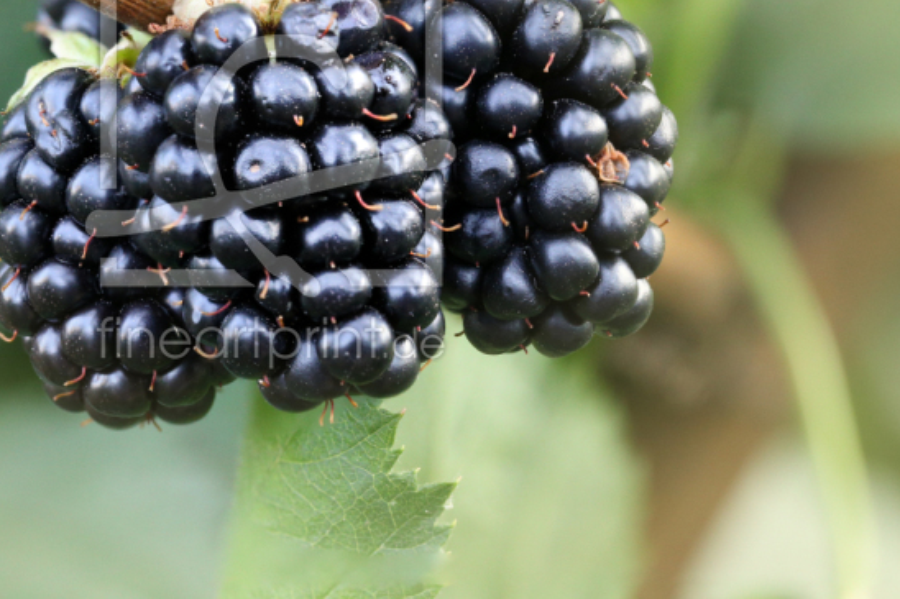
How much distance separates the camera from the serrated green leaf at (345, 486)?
0.074 metres
